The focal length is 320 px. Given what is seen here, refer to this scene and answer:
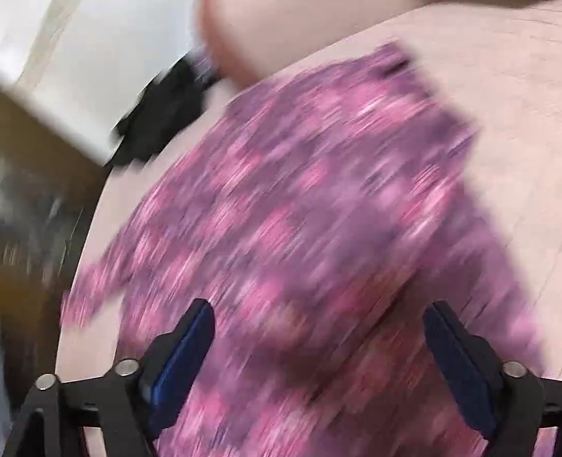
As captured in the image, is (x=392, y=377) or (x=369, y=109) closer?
(x=392, y=377)

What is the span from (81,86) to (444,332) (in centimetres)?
131.9

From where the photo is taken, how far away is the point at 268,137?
345 mm

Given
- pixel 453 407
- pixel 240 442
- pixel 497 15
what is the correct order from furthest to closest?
pixel 497 15 > pixel 240 442 > pixel 453 407

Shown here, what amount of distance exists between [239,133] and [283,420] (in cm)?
31.9

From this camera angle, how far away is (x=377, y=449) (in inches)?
5.57

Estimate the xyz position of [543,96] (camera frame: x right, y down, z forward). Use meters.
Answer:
(0.202, -0.104, 0.166)

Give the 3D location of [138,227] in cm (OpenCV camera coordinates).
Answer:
(-21.3, 0.0, 43.6)

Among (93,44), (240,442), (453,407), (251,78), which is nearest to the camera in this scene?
(453,407)

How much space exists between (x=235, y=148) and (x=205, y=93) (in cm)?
29.7

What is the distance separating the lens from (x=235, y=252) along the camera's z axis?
0.992ft

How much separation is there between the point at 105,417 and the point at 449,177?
0.717ft

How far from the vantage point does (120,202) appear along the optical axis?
635 millimetres

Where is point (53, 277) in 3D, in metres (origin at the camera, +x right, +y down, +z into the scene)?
(-0.842, 0.184, 0.927)

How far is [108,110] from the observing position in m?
1.053

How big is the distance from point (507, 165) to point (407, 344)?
0.450ft

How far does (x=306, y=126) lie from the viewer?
0.998ft

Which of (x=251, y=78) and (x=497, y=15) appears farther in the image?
(x=251, y=78)

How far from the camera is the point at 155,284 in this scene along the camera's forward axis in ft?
1.227

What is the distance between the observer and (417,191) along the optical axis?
0.652 ft

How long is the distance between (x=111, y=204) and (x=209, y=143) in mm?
426

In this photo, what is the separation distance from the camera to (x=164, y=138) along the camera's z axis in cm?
58.8

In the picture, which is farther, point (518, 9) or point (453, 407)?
point (518, 9)
